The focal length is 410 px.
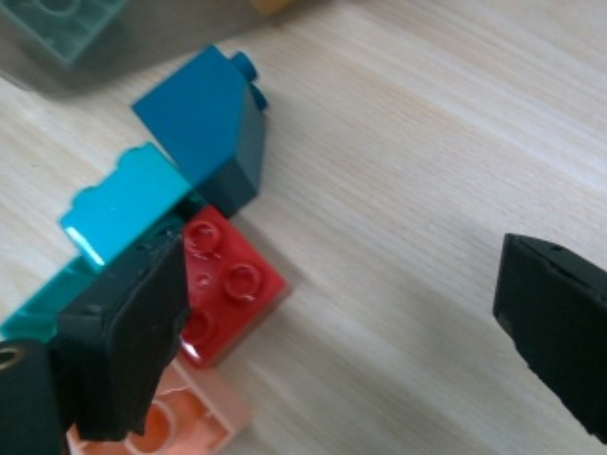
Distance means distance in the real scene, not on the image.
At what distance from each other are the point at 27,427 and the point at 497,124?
14.0 cm

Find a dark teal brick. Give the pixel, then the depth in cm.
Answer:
(207, 124), 10.8 cm

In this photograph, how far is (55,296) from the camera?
0.110 metres

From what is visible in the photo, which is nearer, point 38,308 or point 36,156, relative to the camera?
point 38,308

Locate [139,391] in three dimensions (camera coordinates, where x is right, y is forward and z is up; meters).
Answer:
(-0.027, 0.068, -0.027)

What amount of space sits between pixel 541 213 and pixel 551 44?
6.1cm

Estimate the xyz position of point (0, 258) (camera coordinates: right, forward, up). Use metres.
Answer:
(-0.102, 0.139, -0.011)

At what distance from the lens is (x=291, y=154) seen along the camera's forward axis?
138 mm

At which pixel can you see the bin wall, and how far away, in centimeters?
(18, 67), 12.6 centimeters

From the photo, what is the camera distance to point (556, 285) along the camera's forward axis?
7.2cm

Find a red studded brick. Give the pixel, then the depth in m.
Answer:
(230,285), 0.108 m

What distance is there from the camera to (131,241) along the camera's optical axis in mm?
103

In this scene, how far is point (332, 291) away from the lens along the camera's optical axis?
0.125 meters

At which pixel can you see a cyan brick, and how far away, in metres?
[126, 203], 0.105 metres

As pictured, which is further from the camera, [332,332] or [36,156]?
[36,156]

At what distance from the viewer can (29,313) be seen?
0.360ft

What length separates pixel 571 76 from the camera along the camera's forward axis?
5.31 inches

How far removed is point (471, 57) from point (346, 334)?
4.01 inches

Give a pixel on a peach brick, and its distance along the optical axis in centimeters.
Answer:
(188, 421), 10.6 centimeters

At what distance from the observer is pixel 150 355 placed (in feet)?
0.238

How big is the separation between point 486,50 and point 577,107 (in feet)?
0.114
